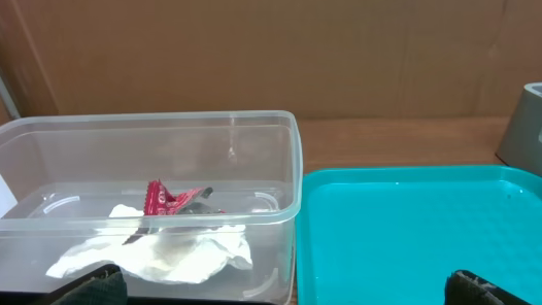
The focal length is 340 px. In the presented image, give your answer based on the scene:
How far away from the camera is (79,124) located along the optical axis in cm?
38.0

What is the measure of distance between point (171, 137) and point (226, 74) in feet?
0.778

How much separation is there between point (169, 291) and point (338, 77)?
434mm

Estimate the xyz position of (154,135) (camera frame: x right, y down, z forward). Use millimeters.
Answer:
(-132, -19, 386)

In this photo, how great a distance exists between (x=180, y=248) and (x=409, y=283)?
0.199 meters

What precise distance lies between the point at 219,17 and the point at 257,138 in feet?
0.874

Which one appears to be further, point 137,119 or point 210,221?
point 137,119

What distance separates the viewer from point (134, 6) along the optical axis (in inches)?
21.66

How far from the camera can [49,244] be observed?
0.814ft

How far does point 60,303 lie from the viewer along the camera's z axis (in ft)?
0.231

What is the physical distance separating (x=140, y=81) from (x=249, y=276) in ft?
1.505

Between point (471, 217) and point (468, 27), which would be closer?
point (471, 217)

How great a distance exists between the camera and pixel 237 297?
0.913ft

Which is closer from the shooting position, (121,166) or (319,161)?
(121,166)

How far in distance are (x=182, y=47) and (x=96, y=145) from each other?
9.93 inches

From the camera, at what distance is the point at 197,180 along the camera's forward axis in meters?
0.418

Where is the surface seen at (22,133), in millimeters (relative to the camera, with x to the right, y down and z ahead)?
(-272, -21, 378)

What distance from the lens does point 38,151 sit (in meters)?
0.392

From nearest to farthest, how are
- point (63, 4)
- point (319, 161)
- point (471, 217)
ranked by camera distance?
point (471, 217)
point (319, 161)
point (63, 4)

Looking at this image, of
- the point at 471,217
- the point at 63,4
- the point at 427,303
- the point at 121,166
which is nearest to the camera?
the point at 427,303

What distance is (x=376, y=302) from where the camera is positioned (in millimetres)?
269

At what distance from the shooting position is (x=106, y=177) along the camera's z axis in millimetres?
420

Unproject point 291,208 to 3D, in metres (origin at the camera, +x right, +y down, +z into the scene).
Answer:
(0.013, 0.037, 0.218)
